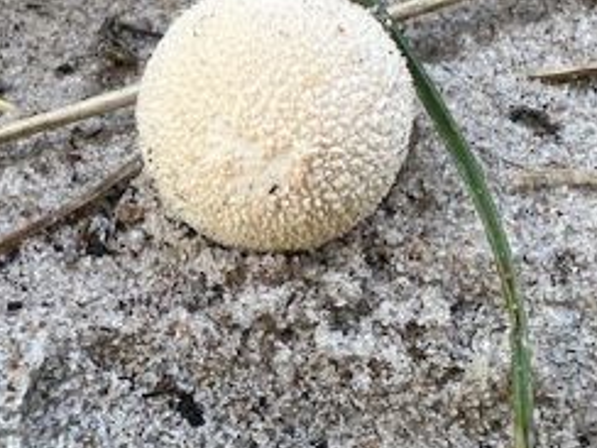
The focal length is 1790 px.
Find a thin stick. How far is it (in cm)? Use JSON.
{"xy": [37, 224], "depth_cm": 20.1}
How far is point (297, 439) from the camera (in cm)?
18.4
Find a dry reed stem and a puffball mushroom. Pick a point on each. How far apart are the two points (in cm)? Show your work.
Dry reed stem: pixel (30, 126), depth ~ 21.0 cm
Puffball mushroom: pixel (275, 116), depth ~ 18.0 cm
Offset across the image ~ 2.9 cm
Depth offset = 21.0 - 18.0 = 3.0 cm
Straight-line distance = sqrt(offset across the image**2 + depth offset**2) = sqrt(2.9**2 + 3.0**2) = 4.2 cm
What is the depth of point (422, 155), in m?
0.205
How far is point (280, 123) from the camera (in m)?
0.180
